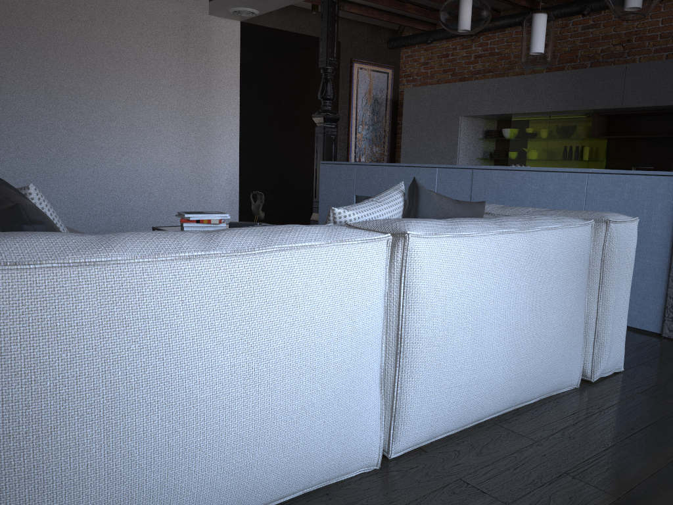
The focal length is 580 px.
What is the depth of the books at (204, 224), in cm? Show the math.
Opposite edges: (181, 223), (228, 223)
Actual size ~ 28.7 cm
Size in the image = 228 - 181 = 47 px
Distance from the camera = focal length * actual size / size in the image = 580 * 28.7 / 47 = 354.2 cm
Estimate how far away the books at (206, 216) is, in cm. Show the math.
Opposite edges: (176, 216), (230, 217)
Actual size ~ 32.2 cm
Size in the image = sqrt((230 - 176)**2 + (217 - 216)**2) = 54 px
Distance from the camera = focal length * actual size / size in the image = 580 * 32.2 / 54 = 345.9 cm
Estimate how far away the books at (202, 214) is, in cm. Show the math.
Opposite edges: (176, 214), (229, 214)
Actual size ~ 31.7 cm
Size in the image = 229 - 176 = 53 px
Distance from the camera = focal length * actual size / size in the image = 580 * 31.7 / 53 = 346.9 cm
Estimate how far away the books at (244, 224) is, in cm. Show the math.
Opposite edges: (228, 224), (260, 224)
Actual size ~ 20.5 cm
Size in the image = 260 - 228 = 32 px
Distance from the camera = focal length * actual size / size in the image = 580 * 20.5 / 32 = 371.6 cm
